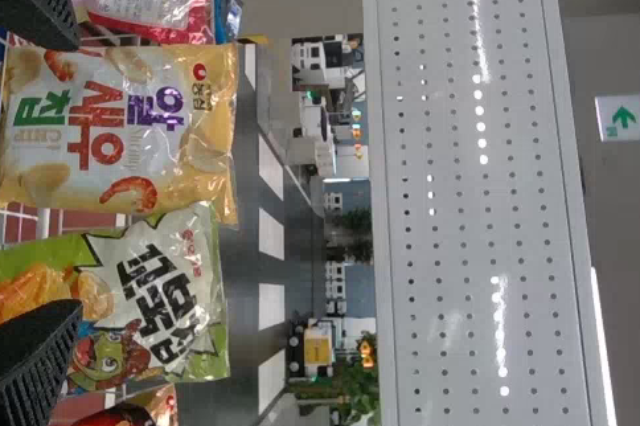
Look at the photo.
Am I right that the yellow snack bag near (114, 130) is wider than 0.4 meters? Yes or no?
no
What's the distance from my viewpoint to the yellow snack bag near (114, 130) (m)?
0.47 meters
